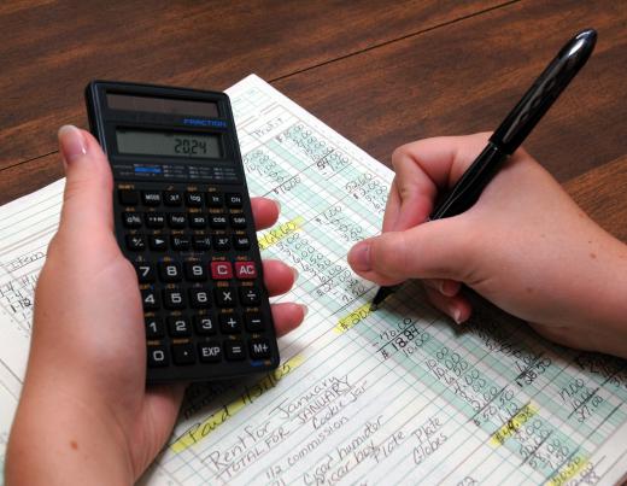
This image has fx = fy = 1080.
Compare point (346, 12) with the black calculator at (185, 228): which one is closer to the camera?
(A) point (346, 12) (B) the black calculator at (185, 228)
=> B
What's the 3D distance the black calculator at (185, 228) to the black ballpoint pen at (511, 130)?
(A) 6.3 centimeters (B) 9.6 centimeters (C) 14.4 centimeters (D) 4.2 centimeters
=> C
Determine whether point (320, 152) or the black ballpoint pen at (511, 130) is closer to the camera.
(A) point (320, 152) (B) the black ballpoint pen at (511, 130)
=> B
depth from camera for point (68, 78)
(A) 56.3 centimeters (B) 121.6 centimeters
=> A
I'm wondering how far point (381, 192) is from point (320, 152).
(A) 1.9 centimeters (B) 4.0 centimeters
=> B
